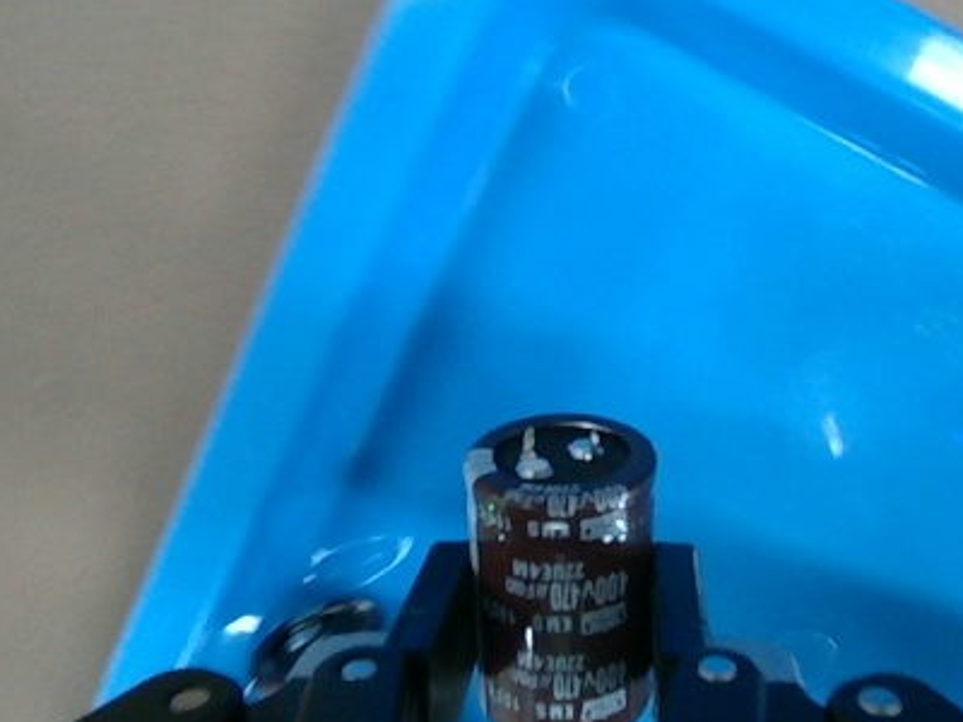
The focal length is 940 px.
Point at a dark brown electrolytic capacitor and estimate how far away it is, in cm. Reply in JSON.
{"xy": [559, 569], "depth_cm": 13.8}
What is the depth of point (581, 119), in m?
0.186
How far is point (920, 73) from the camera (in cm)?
15.4
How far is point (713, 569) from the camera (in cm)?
21.1
